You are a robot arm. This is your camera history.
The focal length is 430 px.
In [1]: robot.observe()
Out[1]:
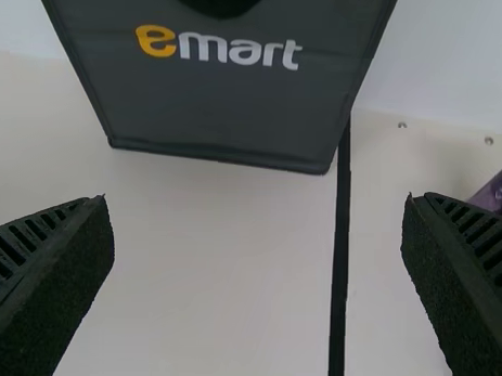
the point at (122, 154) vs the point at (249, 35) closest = the point at (249, 35)
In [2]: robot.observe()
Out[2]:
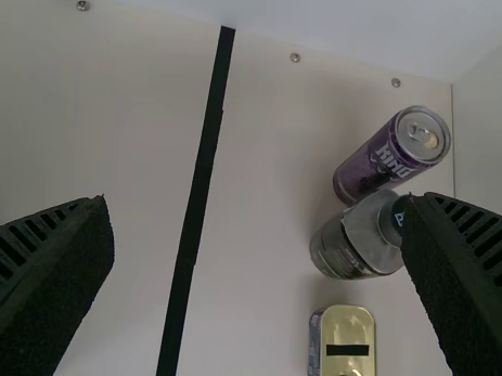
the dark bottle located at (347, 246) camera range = 14.2 inches
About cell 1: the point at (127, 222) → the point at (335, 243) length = 10.0 inches
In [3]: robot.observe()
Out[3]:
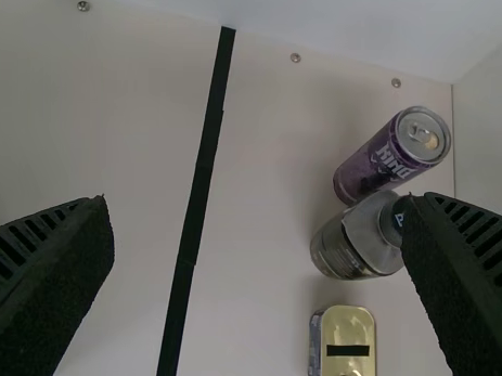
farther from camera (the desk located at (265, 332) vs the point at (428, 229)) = the desk located at (265, 332)
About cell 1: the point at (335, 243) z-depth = 20.8 inches
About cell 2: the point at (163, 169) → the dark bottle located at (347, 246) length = 8.5 inches
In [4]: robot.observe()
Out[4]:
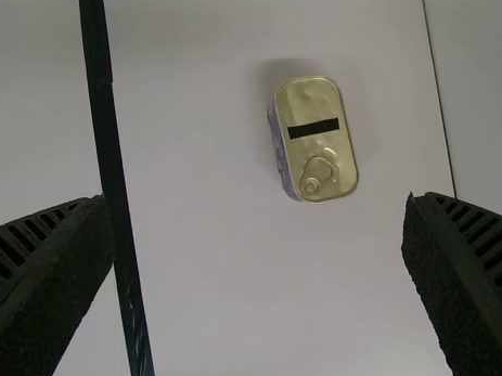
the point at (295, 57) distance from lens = 15.2 inches
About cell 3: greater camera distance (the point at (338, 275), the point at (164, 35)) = the point at (164, 35)
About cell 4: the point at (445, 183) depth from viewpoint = 15.8 inches
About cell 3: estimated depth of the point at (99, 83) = 18.9 inches
